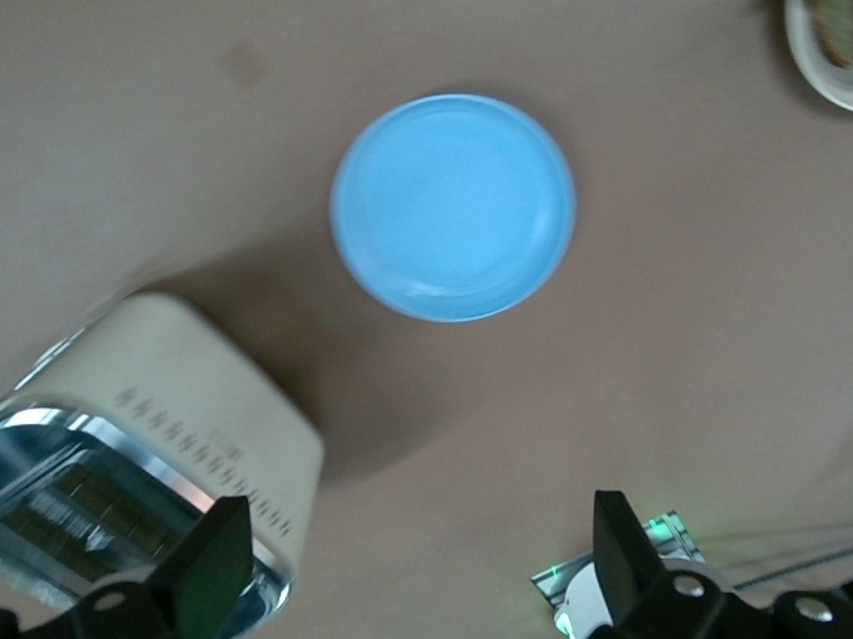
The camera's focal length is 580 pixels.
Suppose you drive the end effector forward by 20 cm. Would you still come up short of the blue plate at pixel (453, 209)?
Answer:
yes
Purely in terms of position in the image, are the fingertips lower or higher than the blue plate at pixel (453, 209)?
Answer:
lower
